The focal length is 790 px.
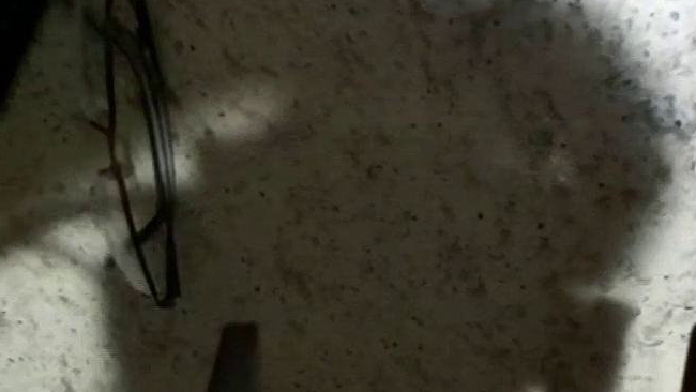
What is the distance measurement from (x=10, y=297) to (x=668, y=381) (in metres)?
0.299

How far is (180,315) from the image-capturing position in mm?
353

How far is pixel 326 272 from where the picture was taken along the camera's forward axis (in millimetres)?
330

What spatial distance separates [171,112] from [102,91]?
31 mm

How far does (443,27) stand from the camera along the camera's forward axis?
0.292 meters

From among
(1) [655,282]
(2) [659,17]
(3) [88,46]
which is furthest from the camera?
(3) [88,46]

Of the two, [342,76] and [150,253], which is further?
[150,253]

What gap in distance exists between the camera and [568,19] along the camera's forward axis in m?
0.283

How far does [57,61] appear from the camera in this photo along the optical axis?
1.080 ft

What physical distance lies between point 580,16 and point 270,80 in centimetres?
11.6

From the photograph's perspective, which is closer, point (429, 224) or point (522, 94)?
point (522, 94)

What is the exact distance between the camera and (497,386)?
0.329 m

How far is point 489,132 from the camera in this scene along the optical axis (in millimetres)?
300

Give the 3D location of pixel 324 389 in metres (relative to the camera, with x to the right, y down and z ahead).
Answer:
(-0.010, 0.087, 0.348)

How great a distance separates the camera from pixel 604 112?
289mm

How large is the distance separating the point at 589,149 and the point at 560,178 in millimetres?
15

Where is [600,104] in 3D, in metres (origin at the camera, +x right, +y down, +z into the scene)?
(0.090, -0.032, 0.289)

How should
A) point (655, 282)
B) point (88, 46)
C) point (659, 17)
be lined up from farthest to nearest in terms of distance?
point (88, 46) > point (655, 282) > point (659, 17)

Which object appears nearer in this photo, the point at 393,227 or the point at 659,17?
the point at 659,17

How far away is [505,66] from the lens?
292 millimetres

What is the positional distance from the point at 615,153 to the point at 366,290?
0.365 feet

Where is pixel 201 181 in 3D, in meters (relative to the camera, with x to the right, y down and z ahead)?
(-0.062, -0.006, 0.331)

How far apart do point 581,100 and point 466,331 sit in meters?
0.103
